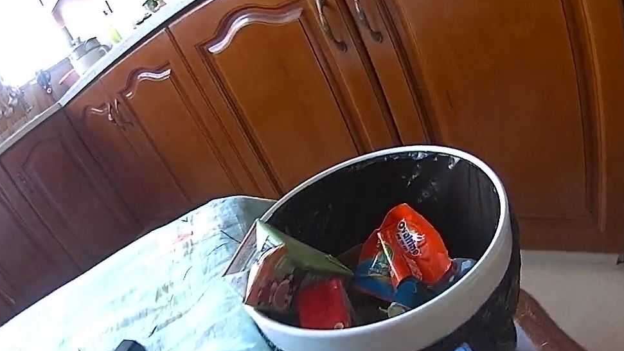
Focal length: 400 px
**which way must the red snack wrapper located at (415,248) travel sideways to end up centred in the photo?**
left

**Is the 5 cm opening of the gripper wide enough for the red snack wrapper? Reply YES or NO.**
YES.

